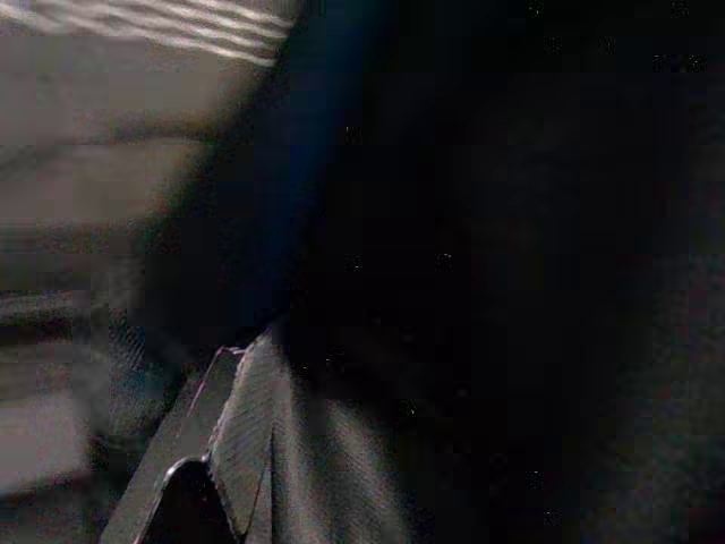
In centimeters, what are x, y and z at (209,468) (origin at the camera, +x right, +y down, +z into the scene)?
(-2.2, 2.7, 6.2)

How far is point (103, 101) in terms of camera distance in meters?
0.182

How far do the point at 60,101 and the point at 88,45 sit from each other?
0.024 meters

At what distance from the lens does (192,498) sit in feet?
0.199

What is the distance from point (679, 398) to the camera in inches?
2.87

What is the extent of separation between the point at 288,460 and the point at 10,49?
0.178 metres

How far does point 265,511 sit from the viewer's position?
0.075m

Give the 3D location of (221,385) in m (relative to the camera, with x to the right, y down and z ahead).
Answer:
(-0.022, 0.018, 0.070)

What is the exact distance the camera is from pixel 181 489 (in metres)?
0.061

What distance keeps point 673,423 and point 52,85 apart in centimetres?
21.7

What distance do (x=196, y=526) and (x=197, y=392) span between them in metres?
0.018

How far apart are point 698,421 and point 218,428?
73 mm

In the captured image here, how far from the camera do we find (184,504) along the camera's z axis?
60mm

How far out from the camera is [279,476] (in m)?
0.078

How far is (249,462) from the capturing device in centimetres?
7.0

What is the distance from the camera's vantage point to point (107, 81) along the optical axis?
17.9cm

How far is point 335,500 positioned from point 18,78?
18.6cm

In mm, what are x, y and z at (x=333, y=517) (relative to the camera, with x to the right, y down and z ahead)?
(-6, 44, 80)
